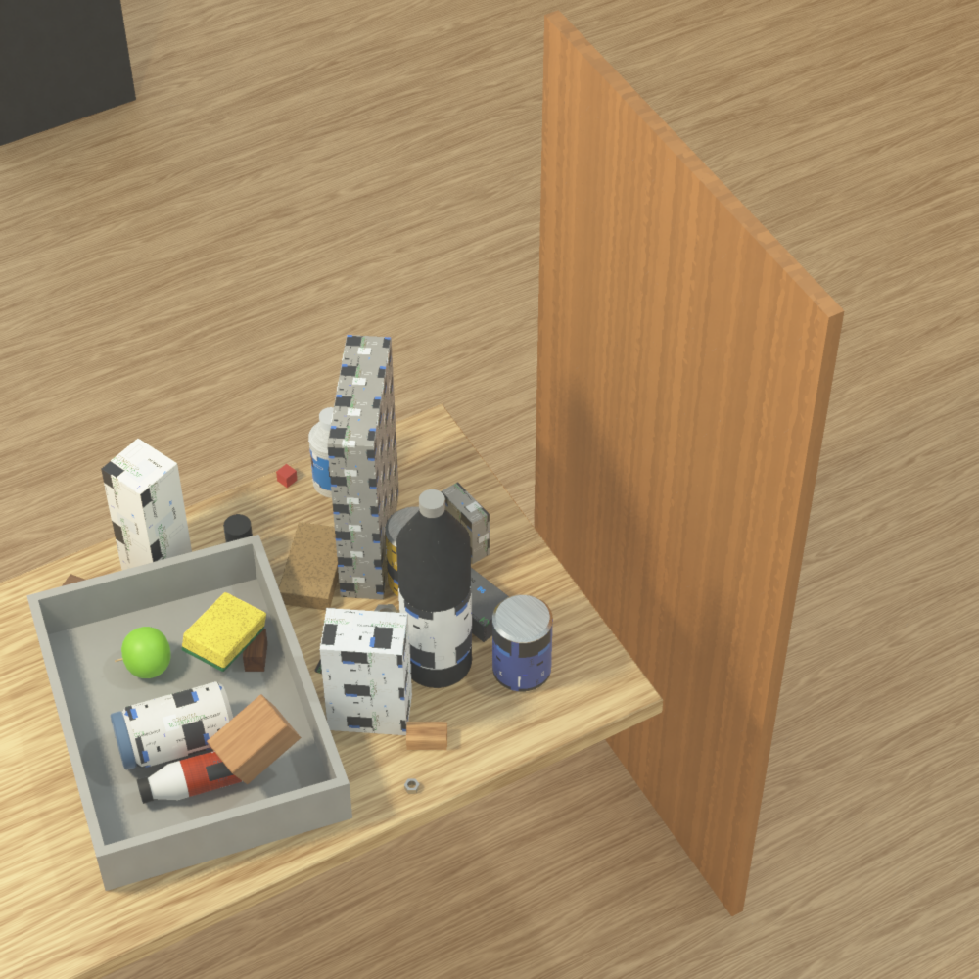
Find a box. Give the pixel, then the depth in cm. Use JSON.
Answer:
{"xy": [310, 568], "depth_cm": 280.7}

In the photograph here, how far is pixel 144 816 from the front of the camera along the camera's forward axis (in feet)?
8.490

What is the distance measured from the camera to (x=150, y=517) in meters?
2.702

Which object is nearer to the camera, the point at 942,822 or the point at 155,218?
the point at 942,822

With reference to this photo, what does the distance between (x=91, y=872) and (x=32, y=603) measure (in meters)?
0.363

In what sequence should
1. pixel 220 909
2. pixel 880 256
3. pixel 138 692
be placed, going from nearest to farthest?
pixel 220 909
pixel 138 692
pixel 880 256

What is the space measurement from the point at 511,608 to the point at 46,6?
82.85 inches

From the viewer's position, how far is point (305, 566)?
2809mm

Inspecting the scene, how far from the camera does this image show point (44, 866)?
2.547 m

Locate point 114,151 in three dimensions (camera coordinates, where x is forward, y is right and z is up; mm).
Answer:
(4391, -759, 683)

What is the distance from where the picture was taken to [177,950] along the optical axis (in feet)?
10.527

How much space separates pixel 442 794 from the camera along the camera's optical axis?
8.567ft

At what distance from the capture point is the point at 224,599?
8.915ft

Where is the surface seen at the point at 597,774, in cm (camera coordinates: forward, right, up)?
(340.8, 17.0, -44.8)

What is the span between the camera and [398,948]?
10.531ft

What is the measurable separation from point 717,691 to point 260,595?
0.640 meters

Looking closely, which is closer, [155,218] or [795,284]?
[795,284]

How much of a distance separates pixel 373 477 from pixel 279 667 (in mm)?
289

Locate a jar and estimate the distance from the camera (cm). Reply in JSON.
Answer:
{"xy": [170, 725], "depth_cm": 258.9}
